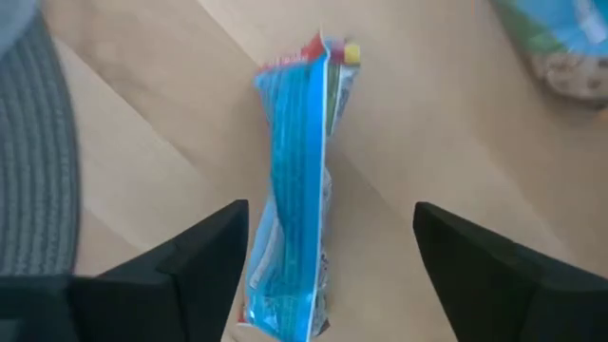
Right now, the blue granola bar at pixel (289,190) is 0.02 metres from the gripper tips.
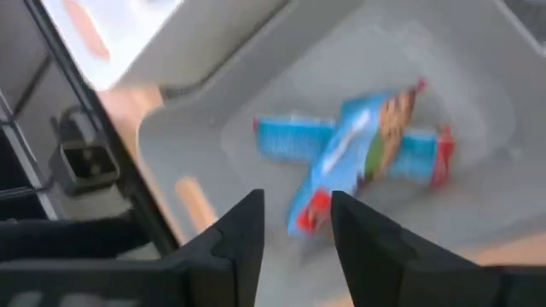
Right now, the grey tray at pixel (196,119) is 0.12 metres from the gripper tips.
